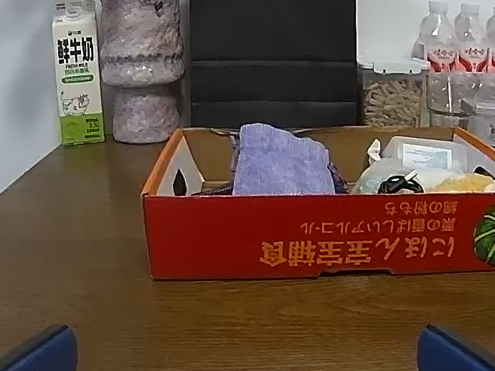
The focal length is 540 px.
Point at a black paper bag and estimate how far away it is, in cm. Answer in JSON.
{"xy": [275, 29], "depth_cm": 78.1}
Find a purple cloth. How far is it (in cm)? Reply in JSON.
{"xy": [282, 161], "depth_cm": 48.0}
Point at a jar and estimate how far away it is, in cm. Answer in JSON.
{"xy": [393, 93], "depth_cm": 80.8}
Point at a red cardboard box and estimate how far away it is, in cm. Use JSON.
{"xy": [346, 237], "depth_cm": 40.2}
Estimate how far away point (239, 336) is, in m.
0.350
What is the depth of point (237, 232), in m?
0.400
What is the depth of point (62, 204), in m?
0.591
